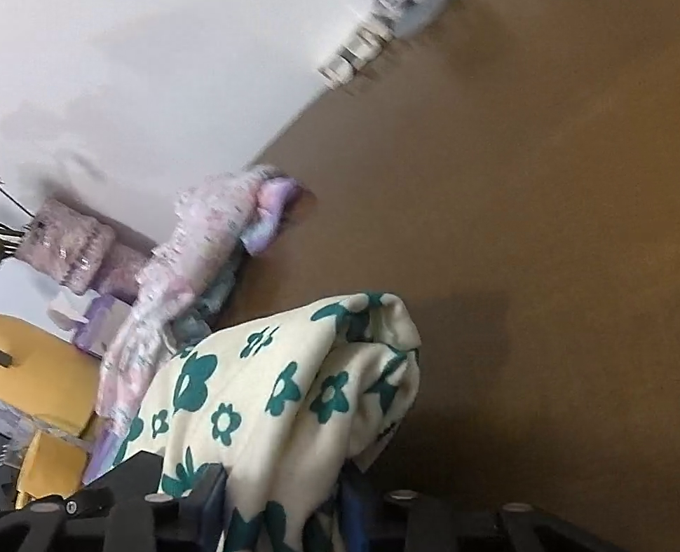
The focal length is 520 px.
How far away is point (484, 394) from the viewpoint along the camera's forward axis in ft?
0.58

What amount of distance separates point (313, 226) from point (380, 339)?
10.24 inches

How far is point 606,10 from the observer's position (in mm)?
231

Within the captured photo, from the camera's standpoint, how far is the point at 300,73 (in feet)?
1.95

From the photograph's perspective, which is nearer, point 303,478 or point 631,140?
point 303,478

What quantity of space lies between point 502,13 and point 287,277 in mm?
250

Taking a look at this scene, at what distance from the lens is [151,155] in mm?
732

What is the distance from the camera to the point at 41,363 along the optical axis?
699 mm

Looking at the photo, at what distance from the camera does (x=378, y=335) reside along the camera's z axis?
0.14m

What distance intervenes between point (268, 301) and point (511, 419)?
250mm

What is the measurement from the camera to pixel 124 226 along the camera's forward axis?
0.87 meters

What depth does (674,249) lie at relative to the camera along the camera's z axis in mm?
142

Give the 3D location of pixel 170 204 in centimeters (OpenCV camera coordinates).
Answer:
(-27.0, -12.1, 81.0)

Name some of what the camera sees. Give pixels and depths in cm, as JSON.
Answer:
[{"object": "yellow chair", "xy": [30, 370], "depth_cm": 68.4}]

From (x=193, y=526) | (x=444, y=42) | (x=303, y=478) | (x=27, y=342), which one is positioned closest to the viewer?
(x=193, y=526)

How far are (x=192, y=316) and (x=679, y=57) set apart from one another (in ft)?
1.30

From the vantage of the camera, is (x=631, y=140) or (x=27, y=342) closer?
(x=631, y=140)

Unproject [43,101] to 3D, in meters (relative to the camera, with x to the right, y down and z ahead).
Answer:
(-0.429, -0.278, 0.662)
